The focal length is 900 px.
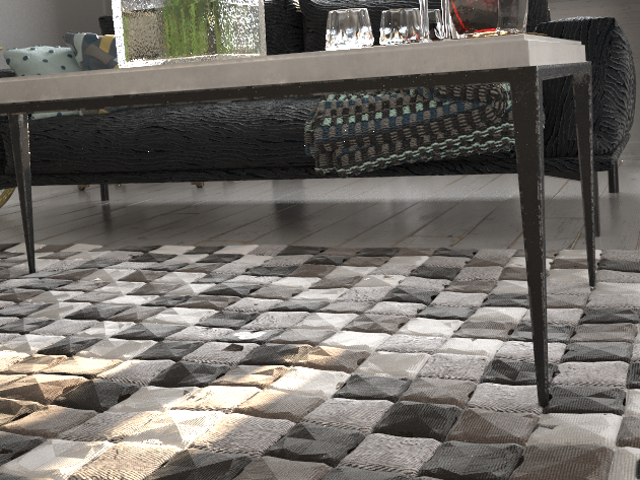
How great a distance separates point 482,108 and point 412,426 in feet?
4.45

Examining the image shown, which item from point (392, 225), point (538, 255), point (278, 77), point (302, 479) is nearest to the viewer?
point (302, 479)

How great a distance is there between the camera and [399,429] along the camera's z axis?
1171 millimetres

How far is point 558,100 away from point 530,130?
1.31 meters

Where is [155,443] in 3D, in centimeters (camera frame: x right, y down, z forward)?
(-21, 26, 118)

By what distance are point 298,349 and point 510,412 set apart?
1.39 ft

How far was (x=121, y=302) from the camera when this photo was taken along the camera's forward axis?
197 cm

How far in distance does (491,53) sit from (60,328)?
1.06m

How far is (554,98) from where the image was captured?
2.39m

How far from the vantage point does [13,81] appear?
4.72ft

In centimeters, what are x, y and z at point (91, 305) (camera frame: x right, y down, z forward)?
(-49, 14, 194)

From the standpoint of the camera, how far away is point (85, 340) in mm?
1681

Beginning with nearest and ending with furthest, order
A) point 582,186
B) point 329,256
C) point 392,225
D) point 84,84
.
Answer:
1. point 84,84
2. point 582,186
3. point 329,256
4. point 392,225

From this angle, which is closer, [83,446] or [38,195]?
[83,446]

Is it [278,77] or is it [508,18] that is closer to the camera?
[278,77]

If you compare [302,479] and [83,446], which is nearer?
[302,479]

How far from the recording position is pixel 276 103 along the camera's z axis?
112 inches

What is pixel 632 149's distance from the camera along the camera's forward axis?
4.15 m

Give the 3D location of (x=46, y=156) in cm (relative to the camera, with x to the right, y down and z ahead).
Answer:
(-91, -27, 295)

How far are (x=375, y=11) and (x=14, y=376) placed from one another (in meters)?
1.99

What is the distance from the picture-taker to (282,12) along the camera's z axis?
10.6ft

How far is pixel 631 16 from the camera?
13.3ft

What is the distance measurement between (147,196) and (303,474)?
3118 mm
